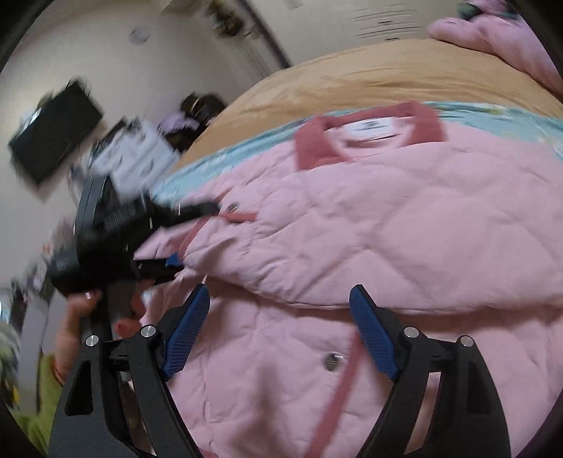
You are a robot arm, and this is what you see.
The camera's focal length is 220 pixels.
Question: How far away does pixel <353, 183> sit from the point where this was shot?
(A) 25.5 cm
(B) 40.1 cm
(C) 16.2 cm
(D) 63.2 cm
Answer: (C)

Question: How far off is pixel <202, 376> from whoever took this picture?
(A) 31.8 cm
(B) 122.6 cm
(C) 16.2 cm
(D) 62.4 cm
Answer: (C)

Question: ok so pixel <228, 372> and pixel <284, 78>, which one is further away from the camera in this shot
(A) pixel <228, 372>
(B) pixel <284, 78>
Answer: (B)

Question: Tell me the distance between the camera and pixel <221, 85>.
(A) 234.8 cm
(B) 505.4 cm
Answer: (A)

Question: which one is more distant pixel <176, 400> or pixel <317, 385>
(A) pixel <317, 385>
(B) pixel <176, 400>
Answer: (B)

Question: Taking depth into account, what's the distance between pixel <221, 85> and pixel <284, 78>?
(A) 193.6 cm
(B) 40.8 cm
(C) 421.8 cm
(D) 88.9 cm
Answer: (A)

